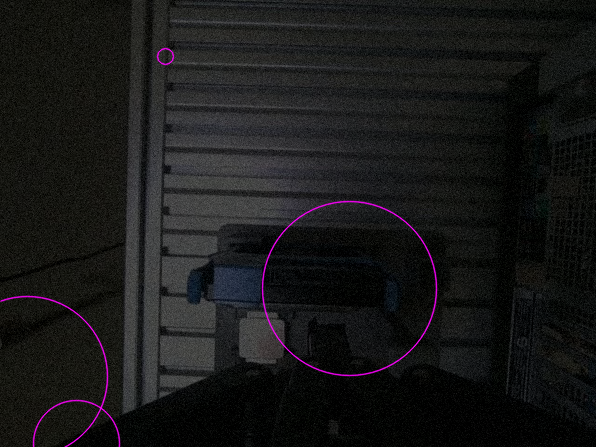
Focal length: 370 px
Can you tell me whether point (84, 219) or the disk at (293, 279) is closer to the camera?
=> The disk at (293, 279).
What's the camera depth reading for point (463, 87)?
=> 0.346 metres.
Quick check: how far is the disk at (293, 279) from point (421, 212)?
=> 0.195 metres.
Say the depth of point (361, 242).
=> 0.346 metres.
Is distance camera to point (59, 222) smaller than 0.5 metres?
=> Nope.
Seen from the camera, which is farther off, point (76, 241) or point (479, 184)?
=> Point (76, 241).
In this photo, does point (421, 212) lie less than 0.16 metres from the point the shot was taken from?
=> Nope.
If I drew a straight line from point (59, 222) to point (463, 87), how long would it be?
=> 1.267 metres.
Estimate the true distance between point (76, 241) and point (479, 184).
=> 1.230 metres.
